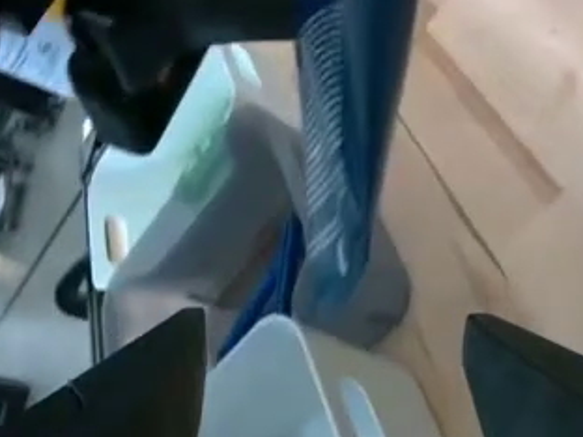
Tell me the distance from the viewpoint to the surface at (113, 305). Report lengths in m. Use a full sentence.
From where the picture was taken, the surface at (113, 305) is about 0.430 metres away.
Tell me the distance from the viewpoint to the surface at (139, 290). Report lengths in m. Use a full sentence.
From where the picture was taken, the surface at (139, 290) is about 0.442 metres away.
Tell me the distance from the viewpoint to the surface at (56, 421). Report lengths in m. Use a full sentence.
From where the picture was taken, the surface at (56, 421) is about 0.065 metres away.
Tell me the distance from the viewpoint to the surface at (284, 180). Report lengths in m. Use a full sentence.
From where the picture was taken, the surface at (284, 180) is about 0.407 metres away.
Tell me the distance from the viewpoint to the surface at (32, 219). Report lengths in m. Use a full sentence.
From where the picture was taken, the surface at (32, 219) is about 4.033 metres away.
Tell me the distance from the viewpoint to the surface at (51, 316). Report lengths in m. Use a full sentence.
From where the picture was taken, the surface at (51, 316) is about 3.255 metres away.
